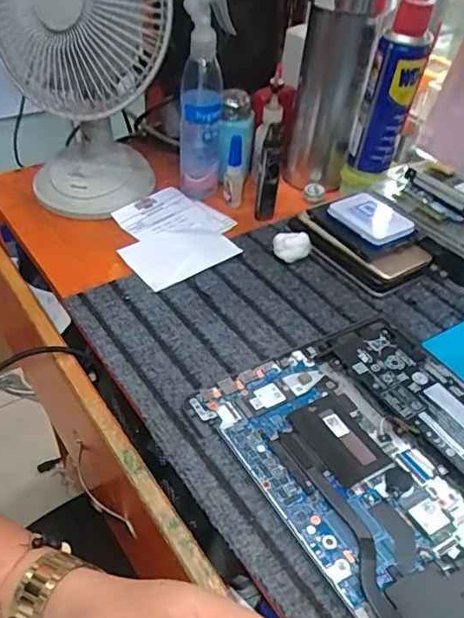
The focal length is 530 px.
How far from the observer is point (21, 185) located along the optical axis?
69.0 cm

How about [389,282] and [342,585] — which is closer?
[342,585]

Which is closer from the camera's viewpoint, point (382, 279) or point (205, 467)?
point (205, 467)

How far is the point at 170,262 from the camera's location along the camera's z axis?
0.591 metres

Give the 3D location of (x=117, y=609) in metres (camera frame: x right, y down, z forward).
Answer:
(-0.049, 0.128, 0.207)

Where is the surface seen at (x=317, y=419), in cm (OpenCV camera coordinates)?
(7.0, 9.2, 43.2)

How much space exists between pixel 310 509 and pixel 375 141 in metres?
0.446

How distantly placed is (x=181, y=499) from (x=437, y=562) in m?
0.208

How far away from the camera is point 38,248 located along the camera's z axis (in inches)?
24.91

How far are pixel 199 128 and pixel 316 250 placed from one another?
0.204 m

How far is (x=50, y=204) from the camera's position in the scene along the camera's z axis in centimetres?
67.6

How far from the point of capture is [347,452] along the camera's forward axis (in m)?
0.412

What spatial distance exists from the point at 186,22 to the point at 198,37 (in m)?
0.019

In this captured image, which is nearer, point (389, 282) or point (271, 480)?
point (271, 480)

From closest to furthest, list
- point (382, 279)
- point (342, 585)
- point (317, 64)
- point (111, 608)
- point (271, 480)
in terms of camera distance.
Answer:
1. point (111, 608)
2. point (342, 585)
3. point (271, 480)
4. point (382, 279)
5. point (317, 64)

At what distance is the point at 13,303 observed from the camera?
1.232 meters

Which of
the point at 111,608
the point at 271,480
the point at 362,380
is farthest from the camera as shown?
the point at 362,380

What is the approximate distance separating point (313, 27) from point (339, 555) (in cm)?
55.4

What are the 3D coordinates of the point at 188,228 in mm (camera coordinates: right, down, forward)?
(-54, -94, 650)

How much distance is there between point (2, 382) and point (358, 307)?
116.4 cm

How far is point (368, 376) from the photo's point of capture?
473 millimetres

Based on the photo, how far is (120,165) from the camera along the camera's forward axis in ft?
2.253

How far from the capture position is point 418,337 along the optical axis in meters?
0.533
